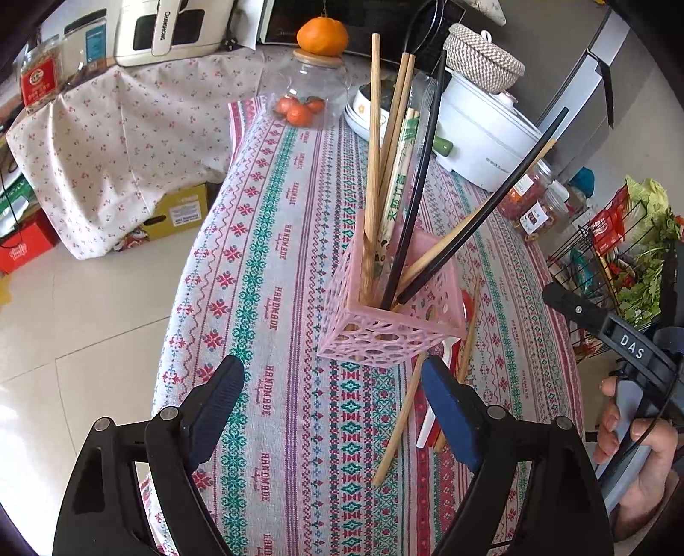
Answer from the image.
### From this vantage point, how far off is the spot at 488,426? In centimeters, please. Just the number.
6.4

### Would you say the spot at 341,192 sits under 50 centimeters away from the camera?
Yes

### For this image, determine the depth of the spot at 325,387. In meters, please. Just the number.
0.205

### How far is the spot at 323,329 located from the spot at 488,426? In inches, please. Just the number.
6.2

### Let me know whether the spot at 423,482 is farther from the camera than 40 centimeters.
No

